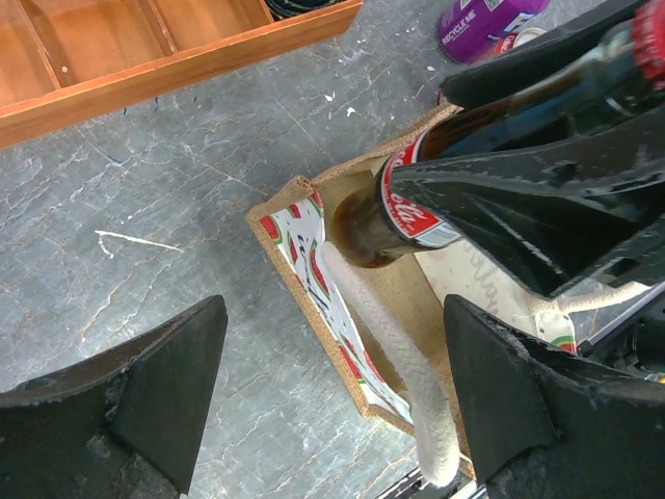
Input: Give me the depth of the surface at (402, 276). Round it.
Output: The surface at (402, 276) sits about 40 cm away.
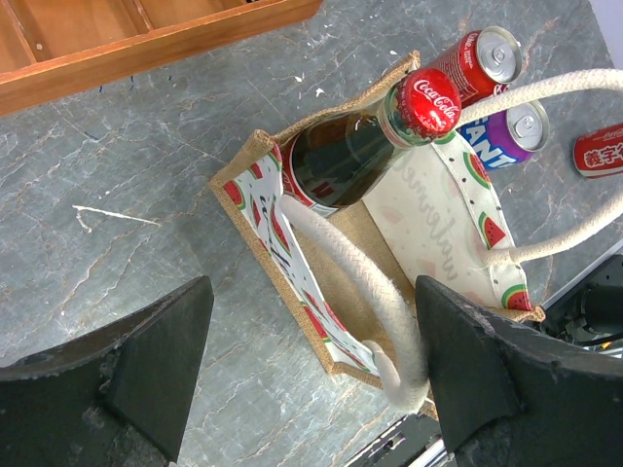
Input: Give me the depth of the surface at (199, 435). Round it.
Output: The surface at (199, 435) sits about 33 cm away.
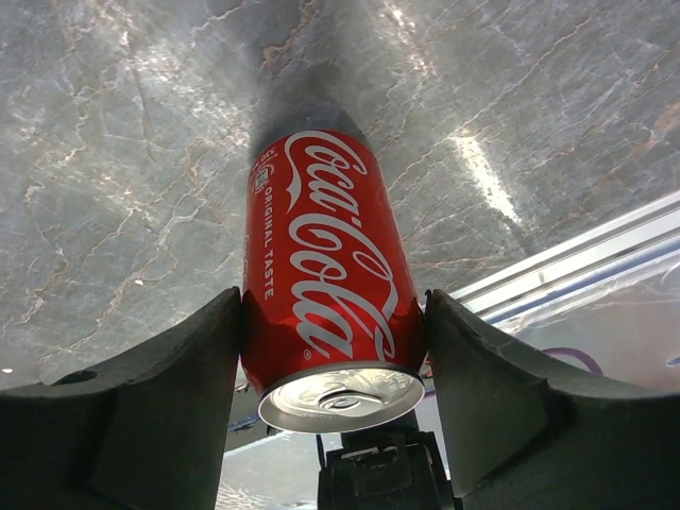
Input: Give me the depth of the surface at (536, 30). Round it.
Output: The surface at (536, 30) sits about 17 cm away.
